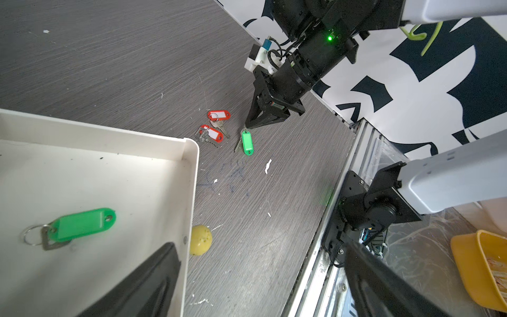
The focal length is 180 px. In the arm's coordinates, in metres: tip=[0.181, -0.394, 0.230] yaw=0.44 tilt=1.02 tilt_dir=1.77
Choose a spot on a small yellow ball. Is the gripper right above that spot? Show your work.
Small yellow ball: pixel (200, 239)
Where the gripper would land: (207, 256)
Gap right in the image ≈ -0.023 m
Gap up in the image ≈ 0.013 m
Image right, in the arm's axes = (cos(yaw), sin(yaw)) = (cos(0.44), sin(0.44)) = (0.905, 0.426)
Image up, in the arm's axes = (-sin(yaw), cos(yaw)) = (-0.426, 0.905)
Move = gap right · image right + gap up · image up = -0.023 · (0.905, 0.426) + 0.013 · (-0.426, 0.905) = (-0.026, 0.002) m
Goal = tip + move = (0.181, -0.394) + (-0.026, 0.002) = (0.155, -0.392) m
Length of the move = √((-0.026)² + 0.002²) = 0.026 m
Lined up (within 0.02 m)? 0.026 ≥ 0.02, so no
